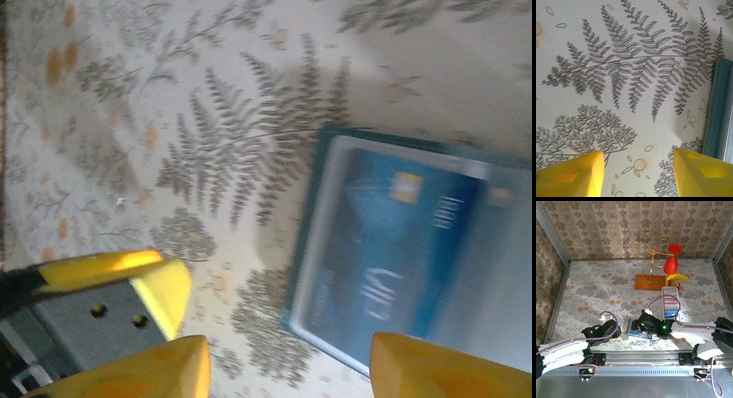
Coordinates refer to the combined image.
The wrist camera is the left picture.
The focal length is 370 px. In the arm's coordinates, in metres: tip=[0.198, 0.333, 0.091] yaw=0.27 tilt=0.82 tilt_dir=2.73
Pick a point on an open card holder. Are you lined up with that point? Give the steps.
Open card holder: pixel (521, 260)
Going straight down, the gripper lands at: (399, 306)
Offset right in the image ≈ 0.042 m
Offset up in the image ≈ 0.020 m
Image right, in the arm's axes = (cos(yaw), sin(yaw)) = (cos(0.27), sin(0.27)) = (0.964, 0.267)
Image up, in the arm's axes = (-sin(yaw), cos(yaw)) = (-0.267, 0.964)
Move = offset right * image right + offset up * image up = 0.042 * (0.964, 0.267) + 0.020 * (-0.267, 0.964) = (0.035, 0.030) m
Target = tip + move = (0.198, 0.333) + (0.035, 0.030) = (0.233, 0.363) m
Length of the move = sqrt(0.035^2 + 0.030^2) = 0.046 m
Lined up (within 0.02 m)? 0.046 >= 0.02, so no
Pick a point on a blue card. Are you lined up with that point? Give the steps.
Blue card: pixel (396, 241)
Going straight down, the gripper lands at: (399, 306)
Offset right in the image ≈ 0.000 m
Offset up in the image ≈ 0.025 m
Image right, in the arm's axes = (cos(yaw), sin(yaw)) = (cos(0.27), sin(0.27)) = (0.964, 0.267)
Image up, in the arm's axes = (-sin(yaw), cos(yaw)) = (-0.267, 0.964)
Move = offset right * image right + offset up * image up = 0.000 * (0.964, 0.267) + 0.025 * (-0.267, 0.964) = (-0.007, 0.024) m
Target = tip + move = (0.198, 0.333) + (-0.007, 0.024) = (0.191, 0.357) m
Length of the move = sqrt((-0.007)^2 + 0.024^2) = 0.025 m
Lined up (within 0.02 m)? 0.025 >= 0.02, so no
